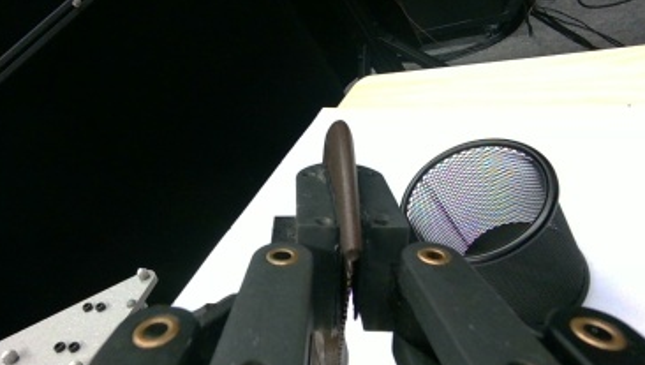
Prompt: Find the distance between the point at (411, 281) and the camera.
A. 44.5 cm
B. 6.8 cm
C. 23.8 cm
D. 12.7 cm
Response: B

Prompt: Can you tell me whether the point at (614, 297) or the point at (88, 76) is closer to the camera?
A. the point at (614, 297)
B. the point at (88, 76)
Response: A

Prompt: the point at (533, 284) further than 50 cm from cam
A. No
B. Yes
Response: A

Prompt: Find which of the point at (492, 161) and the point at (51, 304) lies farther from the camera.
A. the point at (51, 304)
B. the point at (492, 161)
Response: A

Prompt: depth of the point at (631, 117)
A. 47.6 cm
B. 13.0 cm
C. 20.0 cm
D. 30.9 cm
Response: D

